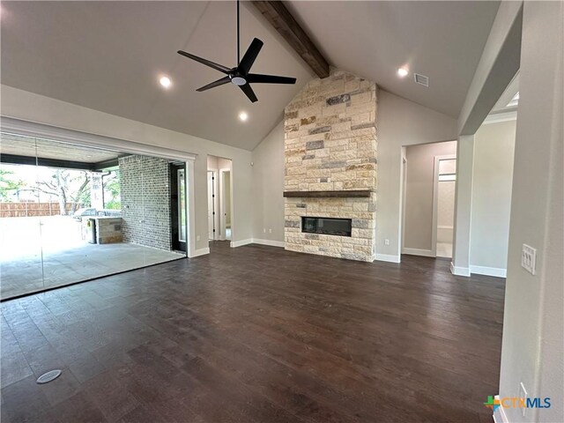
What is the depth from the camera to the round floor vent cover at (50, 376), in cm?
183.1
